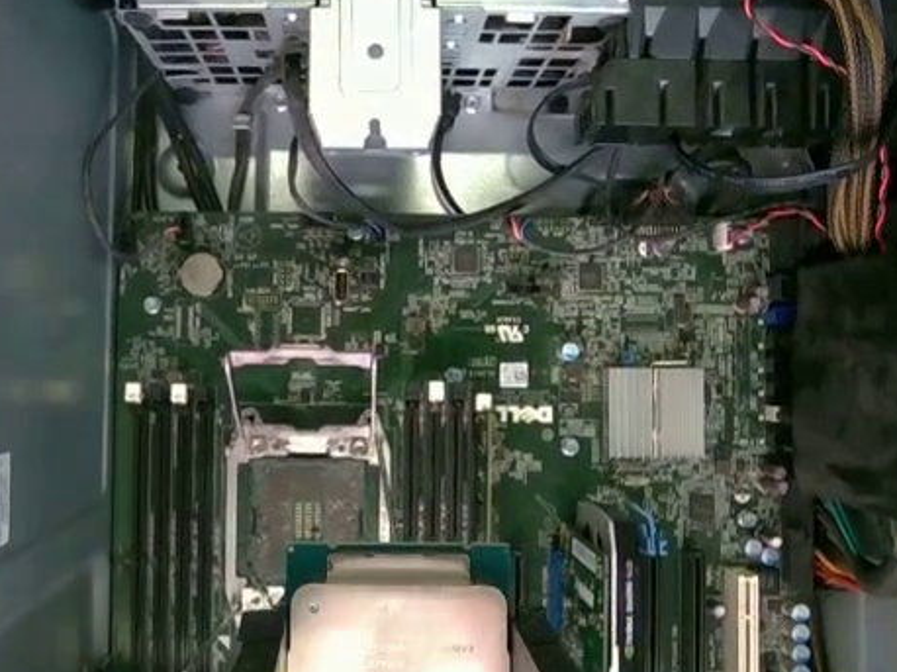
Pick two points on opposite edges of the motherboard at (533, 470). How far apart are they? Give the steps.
Physical span ≈ 30.5 cm
Opposite edges: (113, 463), (781, 475)
Span in the image = √((781 − 113)² + (475 − 463)²) = 668 px
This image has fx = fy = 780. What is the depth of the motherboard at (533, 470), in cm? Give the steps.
Distance from the camera = focal length × physical span / span in the image = 780 × 30.5 / 668 = 35.6 cm
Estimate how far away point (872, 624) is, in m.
0.33
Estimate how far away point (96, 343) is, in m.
0.34
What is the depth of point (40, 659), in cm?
28.8
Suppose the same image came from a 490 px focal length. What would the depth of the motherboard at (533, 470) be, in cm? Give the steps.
Distance from the camera = focal length × physical span / span in the image = 490 × 30.5 / 668 = 22.4 cm
